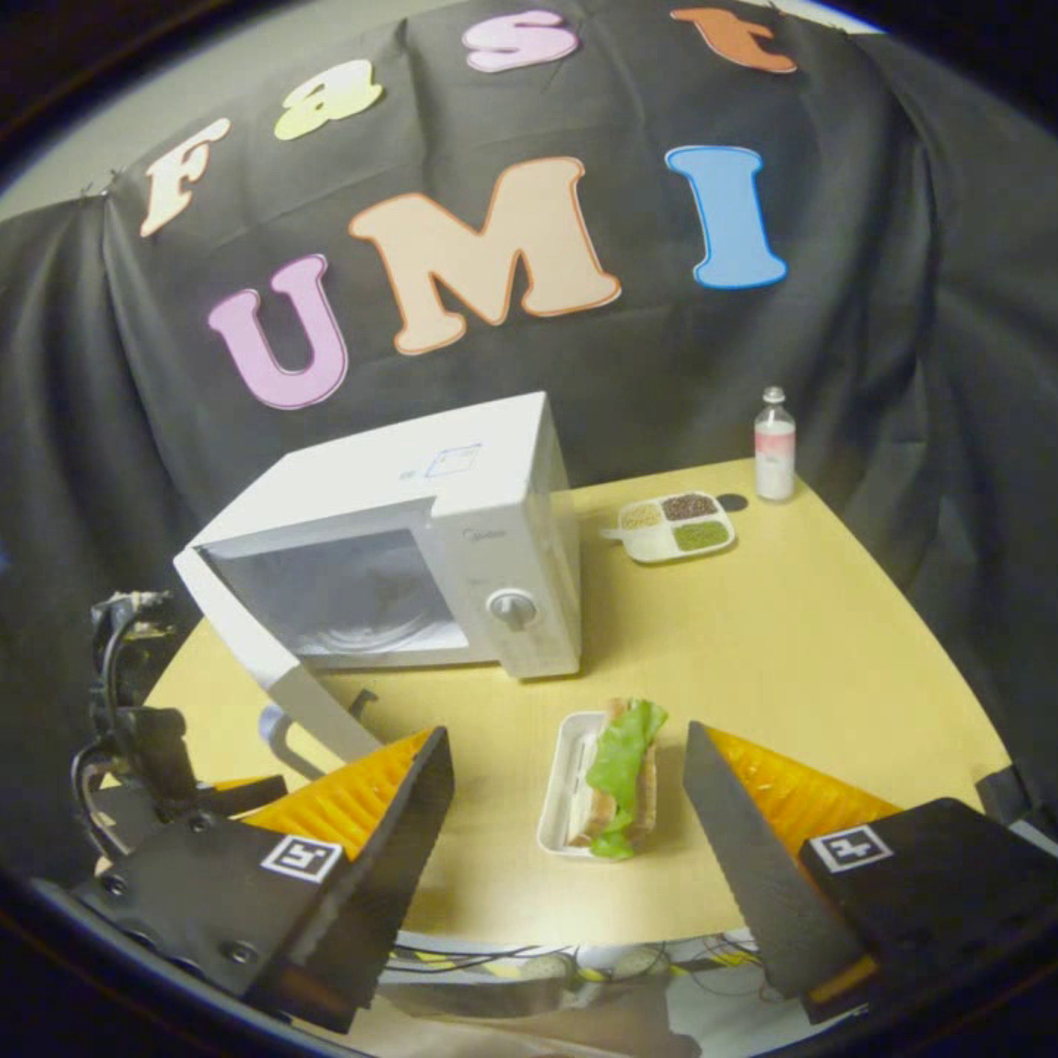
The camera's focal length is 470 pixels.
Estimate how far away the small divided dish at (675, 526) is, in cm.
68.8
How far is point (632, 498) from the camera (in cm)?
77.7
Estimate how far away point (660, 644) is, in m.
0.499
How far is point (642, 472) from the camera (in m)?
0.824
